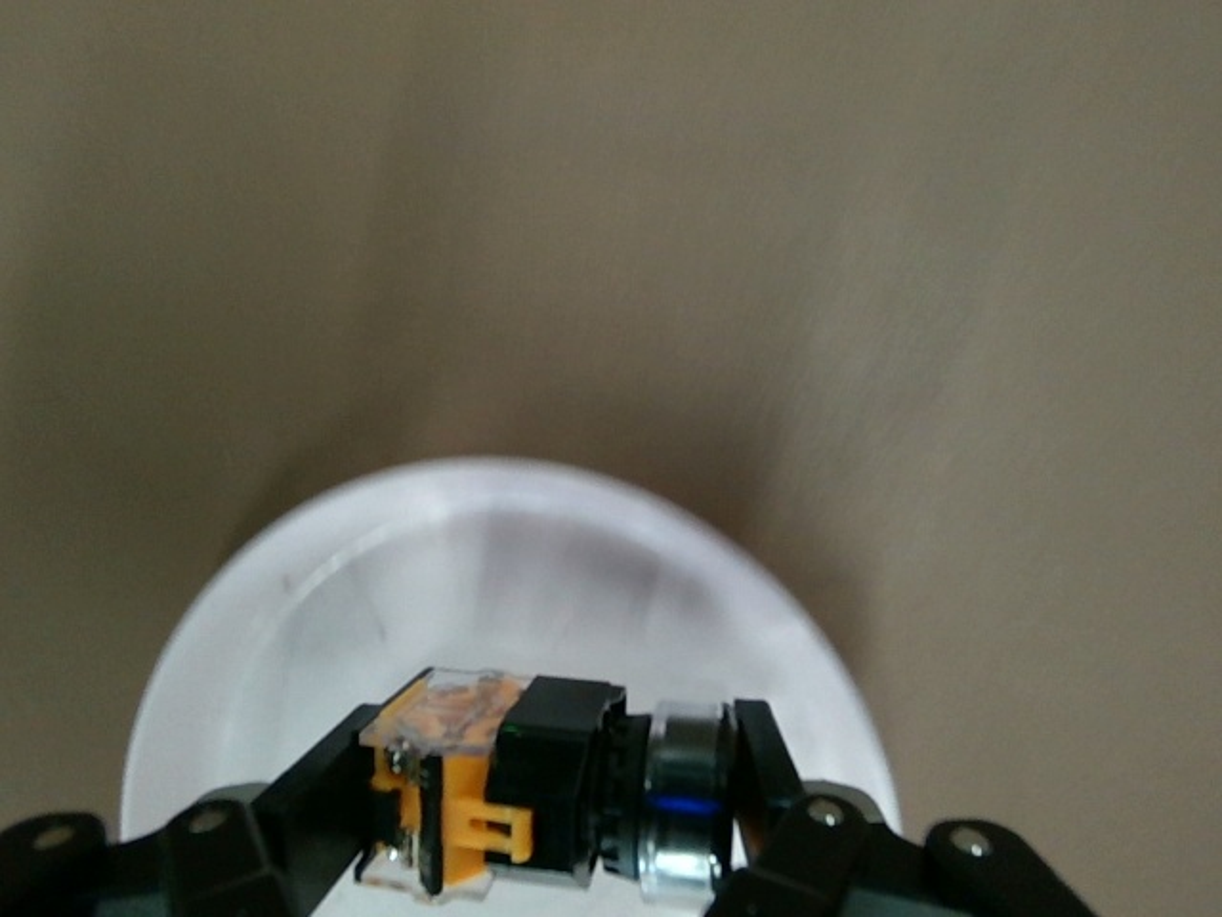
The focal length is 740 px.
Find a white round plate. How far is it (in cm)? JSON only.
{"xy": [531, 568], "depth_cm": 18.2}
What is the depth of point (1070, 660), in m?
0.172
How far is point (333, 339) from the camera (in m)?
0.193
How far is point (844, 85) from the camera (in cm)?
17.6
